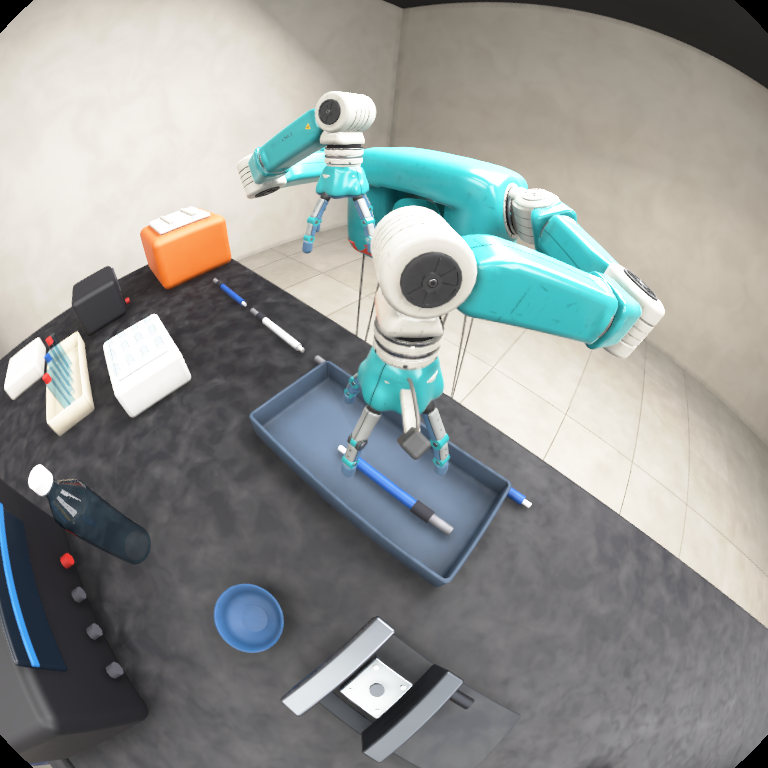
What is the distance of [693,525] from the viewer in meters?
1.10

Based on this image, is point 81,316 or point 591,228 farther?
point 591,228

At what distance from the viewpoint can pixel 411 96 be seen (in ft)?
8.50

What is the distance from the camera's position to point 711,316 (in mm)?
1750

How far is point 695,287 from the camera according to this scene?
177.6 centimetres

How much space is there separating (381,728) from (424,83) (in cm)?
440.3

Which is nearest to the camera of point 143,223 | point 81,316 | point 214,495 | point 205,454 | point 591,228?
point 214,495

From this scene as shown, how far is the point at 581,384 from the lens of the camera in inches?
73.56

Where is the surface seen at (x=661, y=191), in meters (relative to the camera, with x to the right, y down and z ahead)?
(2.436, -1.690, 1.595)

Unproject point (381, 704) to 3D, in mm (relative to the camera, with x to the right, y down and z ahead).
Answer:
(-3, 334, 204)

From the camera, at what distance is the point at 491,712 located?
0.696ft

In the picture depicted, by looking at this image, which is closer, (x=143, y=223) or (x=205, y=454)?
(x=205, y=454)

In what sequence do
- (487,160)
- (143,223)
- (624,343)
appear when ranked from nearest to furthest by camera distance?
(624,343), (143,223), (487,160)

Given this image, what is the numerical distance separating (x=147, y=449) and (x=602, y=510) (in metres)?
0.82

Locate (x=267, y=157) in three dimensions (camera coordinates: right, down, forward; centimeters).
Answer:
(-20.7, -40.2, 42.8)

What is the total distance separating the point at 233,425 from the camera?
0.50 meters

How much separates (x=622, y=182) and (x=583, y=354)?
1.71 m

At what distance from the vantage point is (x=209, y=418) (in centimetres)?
50.8

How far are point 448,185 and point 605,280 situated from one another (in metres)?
0.40

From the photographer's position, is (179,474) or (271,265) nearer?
(179,474)

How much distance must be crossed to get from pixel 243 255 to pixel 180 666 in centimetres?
324.9

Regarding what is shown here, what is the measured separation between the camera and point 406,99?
265.1 cm

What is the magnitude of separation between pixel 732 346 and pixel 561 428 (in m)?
2.45
